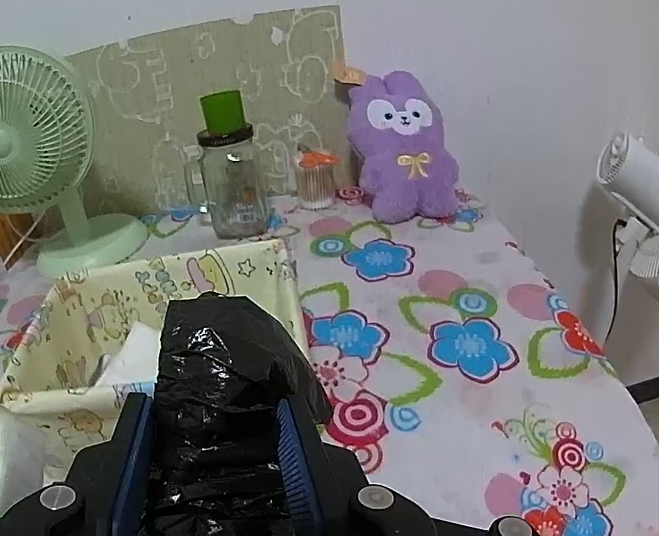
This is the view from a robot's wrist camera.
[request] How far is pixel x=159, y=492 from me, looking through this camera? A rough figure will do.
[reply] 4 inches
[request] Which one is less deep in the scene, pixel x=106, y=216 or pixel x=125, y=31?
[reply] pixel x=125, y=31
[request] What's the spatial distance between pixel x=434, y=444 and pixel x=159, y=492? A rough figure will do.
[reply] 10 inches
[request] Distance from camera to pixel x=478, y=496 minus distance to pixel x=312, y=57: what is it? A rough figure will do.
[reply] -15 inches
